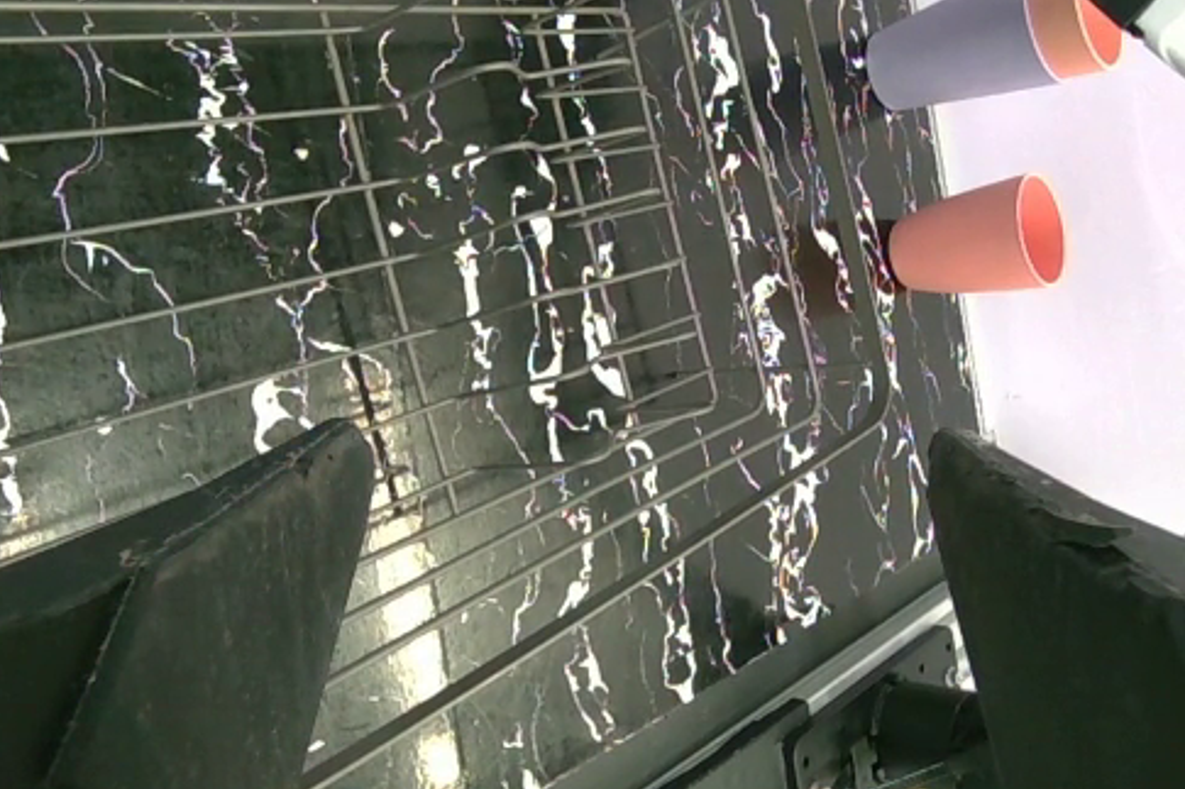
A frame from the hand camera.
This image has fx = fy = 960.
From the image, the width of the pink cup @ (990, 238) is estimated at seven centimetres.
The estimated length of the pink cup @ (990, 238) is twelve centimetres.
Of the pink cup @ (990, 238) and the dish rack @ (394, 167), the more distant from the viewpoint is the pink cup.
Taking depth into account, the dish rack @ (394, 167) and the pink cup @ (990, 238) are forty centimetres apart.
